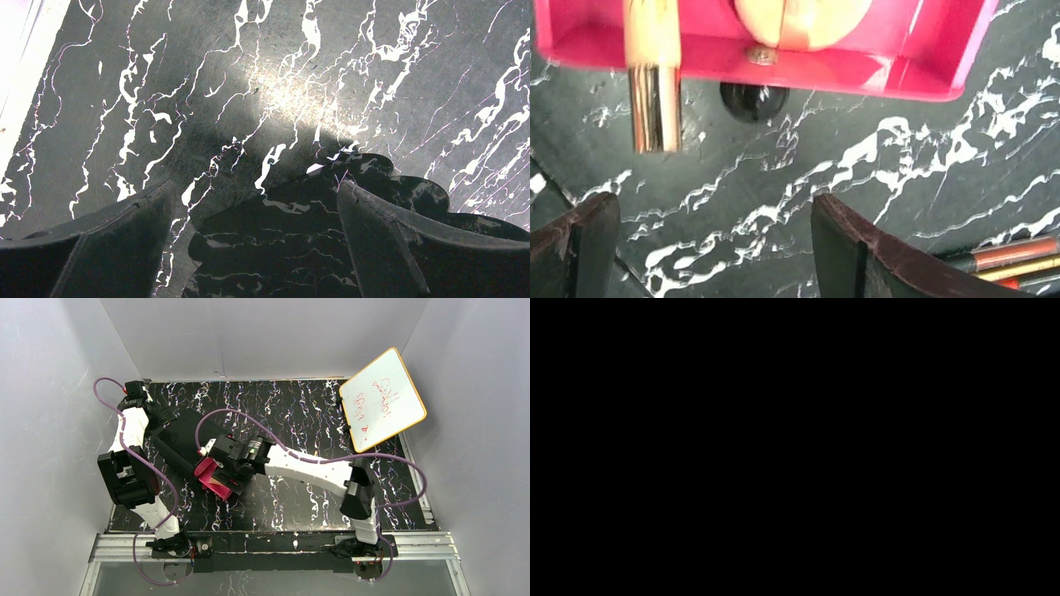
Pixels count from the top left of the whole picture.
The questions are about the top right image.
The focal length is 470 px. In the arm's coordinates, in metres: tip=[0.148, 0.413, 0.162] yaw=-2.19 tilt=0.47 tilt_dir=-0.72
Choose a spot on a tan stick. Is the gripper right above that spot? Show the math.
Tan stick: pixel (650, 1)
Going straight down, the gripper lands at: (707, 80)
Offset right in the picture: about -0.019 m
Offset up in the picture: about 0.058 m
Picture right, in the arm's axes = (cos(yaw), sin(yaw)) = (cos(-2.19), sin(-2.19)) = (-0.580, -0.814)
Picture up, in the arm's axes = (-sin(yaw), cos(yaw)) = (0.814, -0.580)
Move = offset right * picture right + offset up * picture up = -0.019 * (-0.580, -0.814) + 0.058 * (0.814, -0.580) = (0.058, -0.018) m
New position = tip + move = (0.148, 0.413) + (0.058, -0.018) = (0.206, 0.395) m
Length of the move = sqrt(0.058^2 + (-0.018)^2) = 0.061 m
Lined up (within 0.02 m)? 0.061 >= 0.02, so no
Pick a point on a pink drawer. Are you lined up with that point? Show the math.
Pink drawer: pixel (929, 11)
Going straight down, the gripper lands at: (707, 80)
Offset right in the picture: about 0.098 m
Offset up in the picture: about 0.049 m
Picture right, in the arm's axes = (cos(yaw), sin(yaw)) = (cos(-2.19), sin(-2.19)) = (-0.580, -0.814)
Picture up, in the arm's axes = (-sin(yaw), cos(yaw)) = (0.814, -0.580)
Move = offset right * picture right + offset up * picture up = 0.098 * (-0.580, -0.814) + 0.049 * (0.814, -0.580) = (-0.017, -0.108) m
New position = tip + move = (0.148, 0.413) + (-0.017, -0.108) = (0.131, 0.305) m
Length of the move = sqrt((-0.017)^2 + (-0.108)^2) = 0.109 m
Lined up (within 0.02 m)? 0.109 >= 0.02, so no
